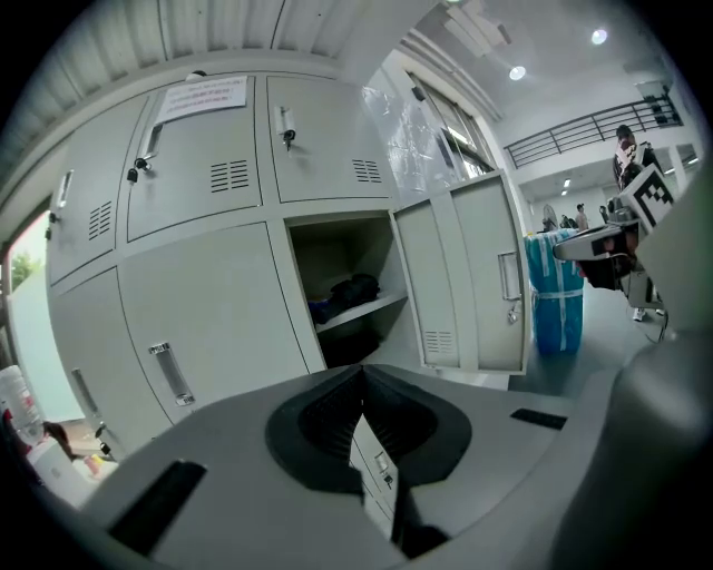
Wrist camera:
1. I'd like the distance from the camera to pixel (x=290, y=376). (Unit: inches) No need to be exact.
Around 10 inches.
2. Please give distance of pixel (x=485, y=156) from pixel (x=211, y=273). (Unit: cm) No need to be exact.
~499 centimeters
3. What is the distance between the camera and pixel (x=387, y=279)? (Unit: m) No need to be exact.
Its depth is about 0.52 meters.
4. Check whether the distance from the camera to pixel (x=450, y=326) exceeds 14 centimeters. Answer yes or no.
Yes
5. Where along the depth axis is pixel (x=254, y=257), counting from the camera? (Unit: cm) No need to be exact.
Roughly 24 centimeters.
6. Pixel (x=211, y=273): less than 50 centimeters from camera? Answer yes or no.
Yes
